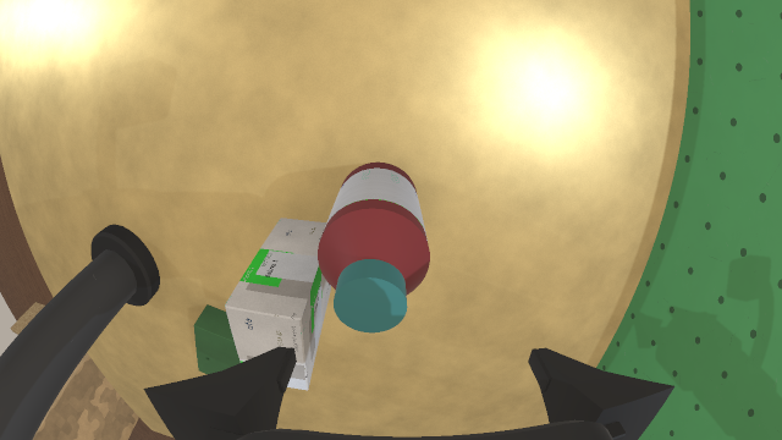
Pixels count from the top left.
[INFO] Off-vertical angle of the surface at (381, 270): 0 deg
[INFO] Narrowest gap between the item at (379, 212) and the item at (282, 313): 10 millimeters
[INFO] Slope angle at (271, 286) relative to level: 90 deg
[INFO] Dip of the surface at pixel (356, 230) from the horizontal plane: 56 deg
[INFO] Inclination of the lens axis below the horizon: 64 deg
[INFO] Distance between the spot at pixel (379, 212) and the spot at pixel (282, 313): 68 millimeters
